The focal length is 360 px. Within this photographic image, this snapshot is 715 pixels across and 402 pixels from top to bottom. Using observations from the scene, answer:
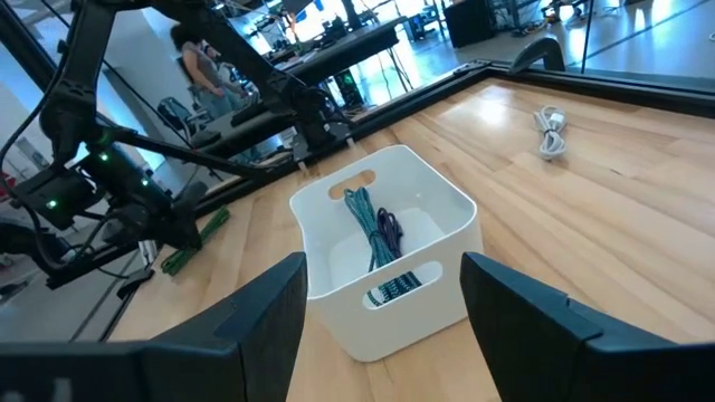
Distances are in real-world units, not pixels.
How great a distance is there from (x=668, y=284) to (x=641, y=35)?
3700 millimetres

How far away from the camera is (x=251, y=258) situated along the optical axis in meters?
0.513

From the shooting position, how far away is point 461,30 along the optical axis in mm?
4444

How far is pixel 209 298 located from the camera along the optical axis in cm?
46.7

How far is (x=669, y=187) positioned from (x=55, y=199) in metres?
0.673

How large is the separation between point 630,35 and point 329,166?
11.317ft

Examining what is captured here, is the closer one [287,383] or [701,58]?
[287,383]

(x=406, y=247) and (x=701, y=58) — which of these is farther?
(x=701, y=58)

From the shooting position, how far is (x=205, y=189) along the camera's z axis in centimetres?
56.5

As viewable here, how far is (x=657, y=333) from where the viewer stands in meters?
0.215

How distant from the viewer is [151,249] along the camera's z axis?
684mm

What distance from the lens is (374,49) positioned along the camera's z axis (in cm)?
118.3

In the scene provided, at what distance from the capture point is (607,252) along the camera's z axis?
0.276 m

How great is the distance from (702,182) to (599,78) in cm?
26.7

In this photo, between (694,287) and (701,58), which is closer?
(694,287)

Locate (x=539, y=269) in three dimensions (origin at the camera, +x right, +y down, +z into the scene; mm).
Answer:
(149, 54, 289)

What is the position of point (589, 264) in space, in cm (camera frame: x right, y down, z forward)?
(18.0, 4.7, 27.4)

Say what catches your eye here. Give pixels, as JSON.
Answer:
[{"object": "bin", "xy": [334, 284]}, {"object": "teal cable", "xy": [360, 218]}]
